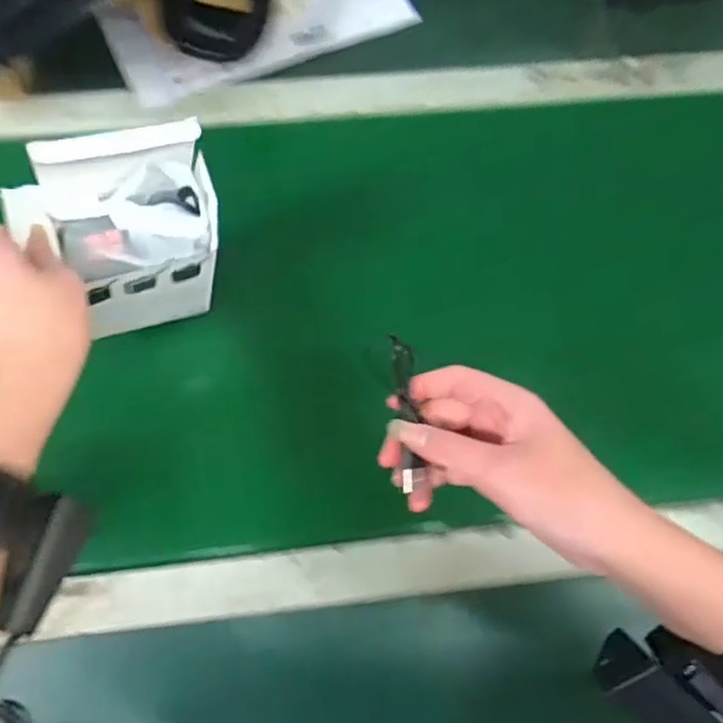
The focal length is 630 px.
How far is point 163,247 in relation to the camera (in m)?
0.404

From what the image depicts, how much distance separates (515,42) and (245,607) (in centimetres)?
59.4

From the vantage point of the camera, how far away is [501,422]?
1.046 ft

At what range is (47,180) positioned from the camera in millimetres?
379

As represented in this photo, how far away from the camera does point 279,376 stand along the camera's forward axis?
603 millimetres

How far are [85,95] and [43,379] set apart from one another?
0.405 metres

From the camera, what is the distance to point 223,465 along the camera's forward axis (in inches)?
23.19

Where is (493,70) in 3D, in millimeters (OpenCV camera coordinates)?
(133, -296, 645)

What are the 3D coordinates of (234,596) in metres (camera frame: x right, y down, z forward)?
(-0.093, 0.173, 0.454)

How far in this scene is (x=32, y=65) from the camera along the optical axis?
1.817ft

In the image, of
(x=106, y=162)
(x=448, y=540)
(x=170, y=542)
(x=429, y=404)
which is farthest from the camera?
(x=170, y=542)

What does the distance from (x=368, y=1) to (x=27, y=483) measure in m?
0.581

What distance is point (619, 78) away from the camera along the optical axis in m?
0.646

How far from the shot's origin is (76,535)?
0.322 metres

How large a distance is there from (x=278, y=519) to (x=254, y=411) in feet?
0.344

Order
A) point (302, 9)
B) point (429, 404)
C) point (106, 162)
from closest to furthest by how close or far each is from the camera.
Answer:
1. point (429, 404)
2. point (106, 162)
3. point (302, 9)

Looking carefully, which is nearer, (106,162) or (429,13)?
(106,162)

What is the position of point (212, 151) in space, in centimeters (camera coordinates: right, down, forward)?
(-13.5, -18.9, 55.6)

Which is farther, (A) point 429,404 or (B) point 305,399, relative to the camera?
(B) point 305,399

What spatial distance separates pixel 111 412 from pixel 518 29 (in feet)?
1.825

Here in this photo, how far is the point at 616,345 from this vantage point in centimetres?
87.9

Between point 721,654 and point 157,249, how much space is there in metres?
0.374
